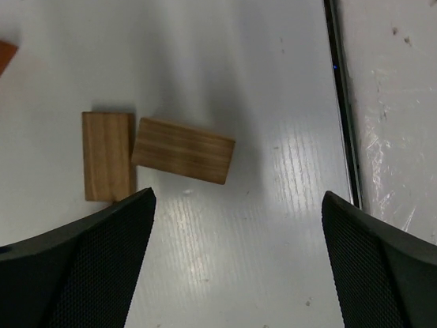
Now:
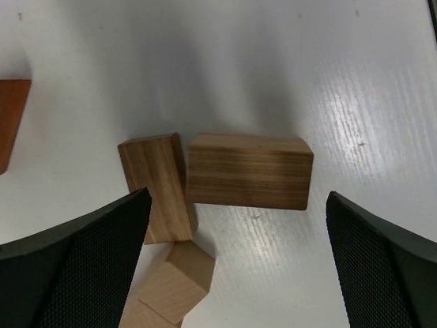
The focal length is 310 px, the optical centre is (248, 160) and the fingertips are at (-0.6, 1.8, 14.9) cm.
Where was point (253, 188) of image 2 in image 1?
[186, 160]
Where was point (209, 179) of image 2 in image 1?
[152, 147]
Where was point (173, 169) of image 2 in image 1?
[125, 139]
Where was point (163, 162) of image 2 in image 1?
[117, 132]
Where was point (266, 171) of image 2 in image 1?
[198, 148]
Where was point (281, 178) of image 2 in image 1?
[208, 155]
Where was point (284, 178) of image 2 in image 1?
[211, 156]
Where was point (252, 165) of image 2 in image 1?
[187, 142]
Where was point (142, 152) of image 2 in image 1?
[102, 120]
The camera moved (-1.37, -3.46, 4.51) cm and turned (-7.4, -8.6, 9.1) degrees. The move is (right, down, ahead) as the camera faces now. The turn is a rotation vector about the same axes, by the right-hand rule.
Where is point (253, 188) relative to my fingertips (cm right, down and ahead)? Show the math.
In image 1: (186, 160)
Lens distortion: small
Without the rotation = (186, 160) rotated by (7.4, 8.6, -9.1) degrees = (231, 126)
Parallax in y = 126 - 188 = -62 px
Pixels from centre = 126 - 160 = -34 px
Depth = (focal length * move down - pixels from centre * move ahead) / parallax = (310 * (-3.46) - (-34) * 4.51) / (-62) = (-1072.6 - (-153.34)) / (-62) = -919.26 / (-62) = 14.8 cm
Right of the camera = (x - centre x) * depth / focal length = (253 - 248) * 14.8 / 310 = 0.2 cm
Down from the camera = (y - centre y) * depth / focal length = (188 - 160) * 14.8 / 310 = 1.3 cm
From the fingertips = (right, down, depth) - fingertips = (0.2, 1.3, 14.8) - (-0.6, 1.8, 14.9) = (0.8, -0.5, -0.1) cm
Would the fingertips close on that exact spot? yes
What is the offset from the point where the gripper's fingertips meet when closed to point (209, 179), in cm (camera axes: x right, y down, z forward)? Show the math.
In image 1: (152, 147)
Lens distortion: small
Without the rotation = (152, 147) rotated by (7.4, 8.6, -9.1) degrees = (196, 119)
Parallax in y = 119 - 179 = -60 px
Pixels from centre = 119 - 160 = -41 px
Depth = (focal length * move down - pixels from centre * move ahead) / parallax = (310 * (-3.46) - (-41) * 4.51) / (-60) = (-1072.6 - (-184.91)) / (-60) = -887.69 / (-60) = 14.8 cm
Right of the camera = (x - centre x) * depth / focal length = (209 - 248) * 14.8 / 310 = -1.9 cm
Down from the camera = (y - centre y) * depth / focal length = (179 - 160) * 14.8 / 310 = 0.9 cm
From the fingertips = (right, down, depth) - fingertips = (-1.9, 0.9, 14.8) - (-0.6, 1.8, 14.9) = (-1.3, -0.9, -0.1) cm
Would the fingertips close on that exact spot? maybe
